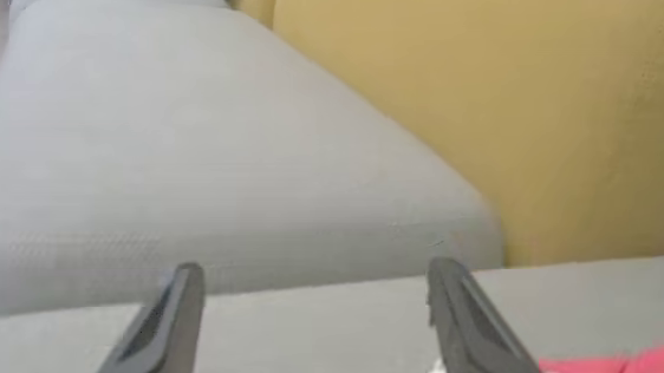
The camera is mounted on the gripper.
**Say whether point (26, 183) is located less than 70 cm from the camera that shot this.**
Yes

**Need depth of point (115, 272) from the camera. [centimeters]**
47.5 cm

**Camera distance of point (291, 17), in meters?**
1.387 m

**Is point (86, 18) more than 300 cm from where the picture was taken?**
No

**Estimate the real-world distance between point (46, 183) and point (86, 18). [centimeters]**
69.3 cm

